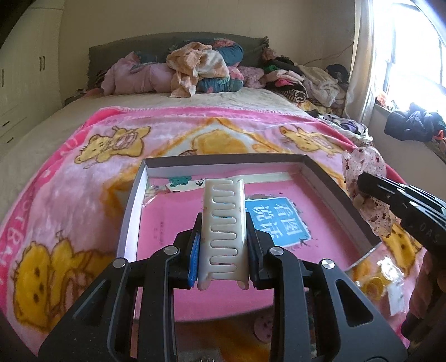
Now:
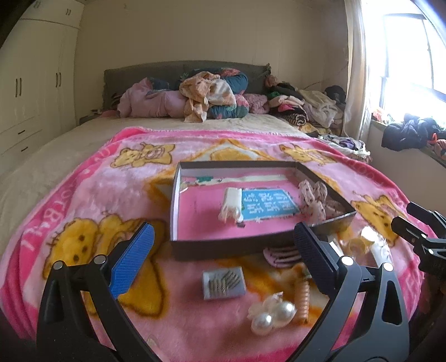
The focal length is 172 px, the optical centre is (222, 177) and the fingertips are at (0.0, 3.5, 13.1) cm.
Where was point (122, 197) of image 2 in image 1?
[77, 212]
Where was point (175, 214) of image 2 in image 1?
[129, 245]
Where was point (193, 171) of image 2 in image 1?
[163, 170]
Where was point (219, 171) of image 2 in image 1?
[199, 168]
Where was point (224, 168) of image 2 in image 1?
[207, 164]
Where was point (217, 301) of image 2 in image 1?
out of view
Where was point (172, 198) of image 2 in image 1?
[125, 219]
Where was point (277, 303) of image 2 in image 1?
out of view
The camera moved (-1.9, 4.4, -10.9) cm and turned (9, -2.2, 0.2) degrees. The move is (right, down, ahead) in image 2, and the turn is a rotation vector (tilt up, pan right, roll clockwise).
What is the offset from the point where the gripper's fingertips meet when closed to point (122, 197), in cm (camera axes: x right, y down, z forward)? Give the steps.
Same point in image 1: (77, 212)
Lens distortion: too large to triangulate
Depth by eye: about 29.2 cm
Right of the camera: about -19.4 cm
Down from the camera: about 4.0 cm
From the fingertips = (right, down, depth) - fingertips = (-19.4, 4.0, 29.2) - (0.0, 3.5, 13.1) = (-19.4, 0.5, 16.1) cm
Between the fingers? no
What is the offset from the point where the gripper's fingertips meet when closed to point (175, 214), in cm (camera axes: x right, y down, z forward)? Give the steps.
Same point in image 1: (129, 245)
Lens distortion: too large to triangulate
Depth by eye: about 23.8 cm
Right of the camera: about -6.8 cm
Down from the camera: about 5.4 cm
From the fingertips = (right, down, depth) - fingertips = (-6.8, 5.4, 23.8) - (0.0, 3.5, 13.1) = (-6.8, 1.9, 10.7) cm
Between the fingers? no
